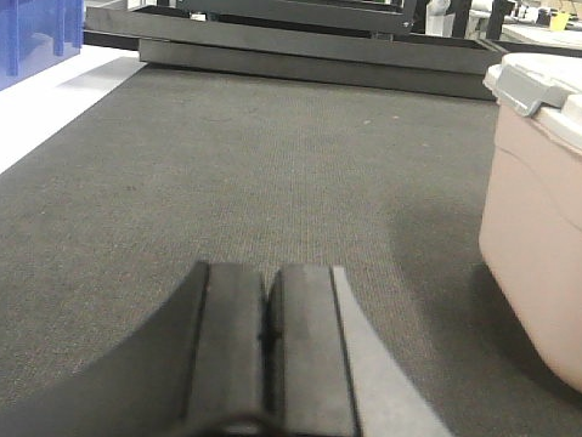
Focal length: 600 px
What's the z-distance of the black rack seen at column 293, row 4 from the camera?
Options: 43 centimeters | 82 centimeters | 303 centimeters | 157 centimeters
157 centimeters
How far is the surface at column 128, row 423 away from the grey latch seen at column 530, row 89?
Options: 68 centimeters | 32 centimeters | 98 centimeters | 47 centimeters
32 centimeters
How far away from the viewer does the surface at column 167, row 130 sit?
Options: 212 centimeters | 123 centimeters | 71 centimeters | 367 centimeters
71 centimeters
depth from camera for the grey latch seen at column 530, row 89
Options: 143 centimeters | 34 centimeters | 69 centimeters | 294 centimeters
34 centimeters
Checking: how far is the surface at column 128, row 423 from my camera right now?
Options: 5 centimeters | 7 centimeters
7 centimeters
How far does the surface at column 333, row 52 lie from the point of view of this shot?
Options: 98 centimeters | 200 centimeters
98 centimeters
